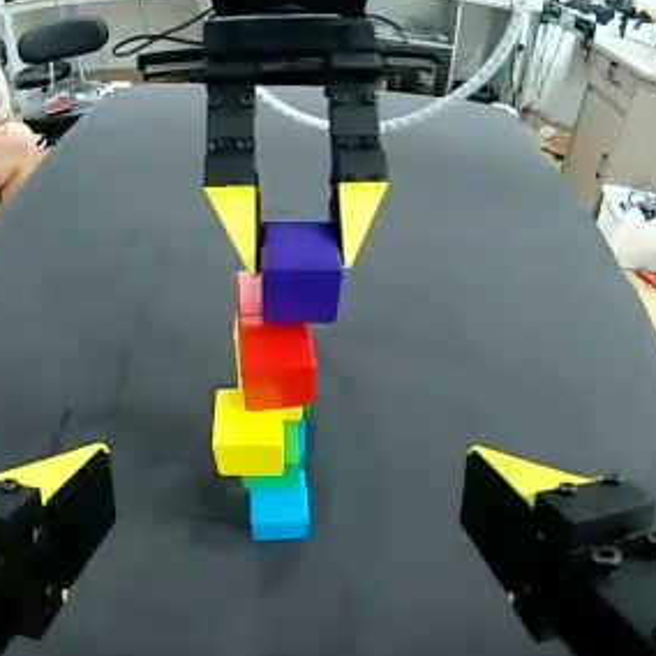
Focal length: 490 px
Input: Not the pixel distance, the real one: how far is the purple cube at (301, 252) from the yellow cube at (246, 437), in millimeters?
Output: That's roughly 83 mm.
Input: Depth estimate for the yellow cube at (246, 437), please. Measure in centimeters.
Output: 20.2 cm or so.
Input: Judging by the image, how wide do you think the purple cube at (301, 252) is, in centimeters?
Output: Something like 3.1 cm.
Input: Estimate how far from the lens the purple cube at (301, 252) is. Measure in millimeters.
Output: Its depth is about 192 mm.
